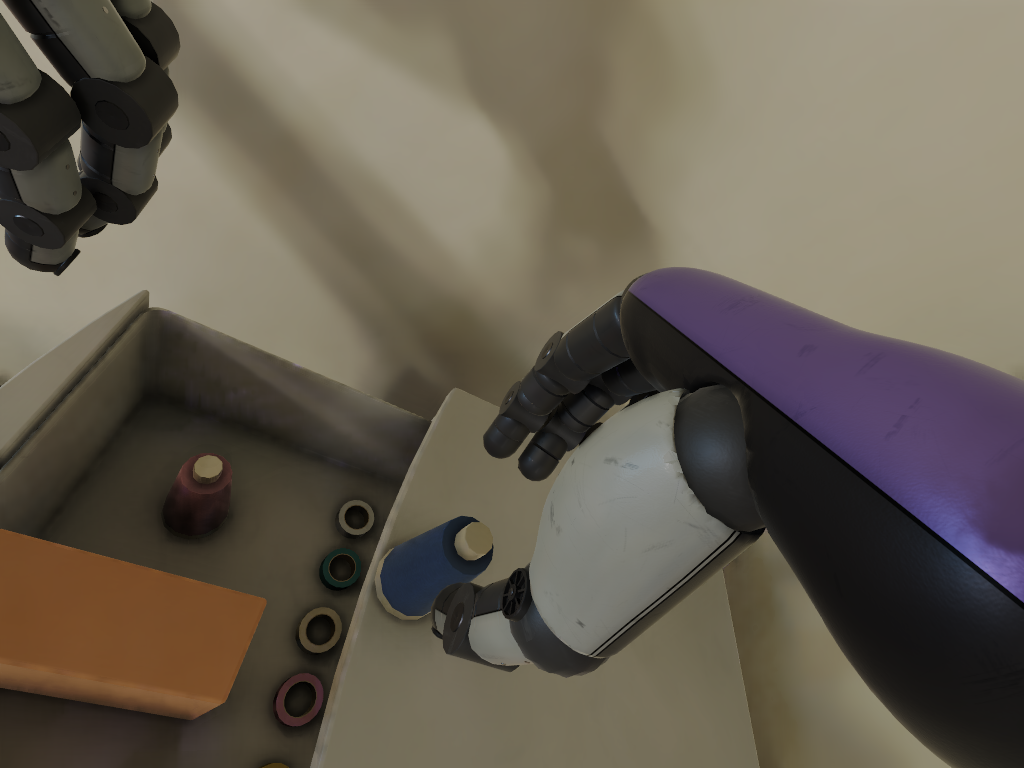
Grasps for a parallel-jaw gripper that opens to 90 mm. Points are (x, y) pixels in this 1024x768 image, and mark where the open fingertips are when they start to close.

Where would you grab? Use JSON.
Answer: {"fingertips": [[320, 549], [356, 592]]}

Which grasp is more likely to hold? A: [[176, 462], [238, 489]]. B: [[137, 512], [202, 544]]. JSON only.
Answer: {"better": "A", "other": "misses"}

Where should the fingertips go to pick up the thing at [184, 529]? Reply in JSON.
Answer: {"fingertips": [[161, 481], [241, 491]]}

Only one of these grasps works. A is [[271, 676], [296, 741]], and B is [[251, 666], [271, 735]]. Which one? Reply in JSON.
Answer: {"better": "A", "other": "slips"}

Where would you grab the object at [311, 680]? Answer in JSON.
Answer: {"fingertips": [[293, 662], [299, 739]]}

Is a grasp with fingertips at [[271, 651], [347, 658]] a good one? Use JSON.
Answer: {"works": false, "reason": "slips"}

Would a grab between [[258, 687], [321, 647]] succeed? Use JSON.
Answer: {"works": false, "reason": "finger_hits_object"}

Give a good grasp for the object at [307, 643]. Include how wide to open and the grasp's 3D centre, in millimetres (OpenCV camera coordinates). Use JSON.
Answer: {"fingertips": [[303, 604], [330, 660]], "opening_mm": 62, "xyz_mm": [-200, 255, 500]}

